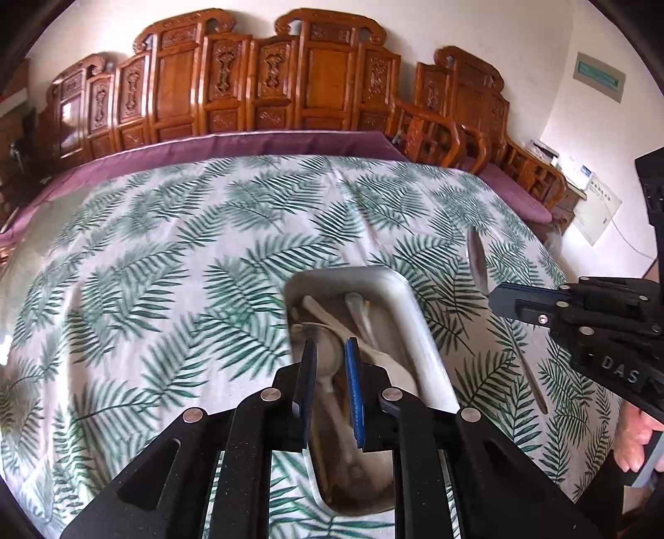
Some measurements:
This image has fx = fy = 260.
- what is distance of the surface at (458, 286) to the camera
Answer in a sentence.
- The depth is 33.1 cm.
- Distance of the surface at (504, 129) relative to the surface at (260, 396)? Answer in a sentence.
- I get 183.1 cm.
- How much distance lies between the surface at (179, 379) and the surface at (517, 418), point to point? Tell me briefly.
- Roughly 37.0 cm in a straight line.
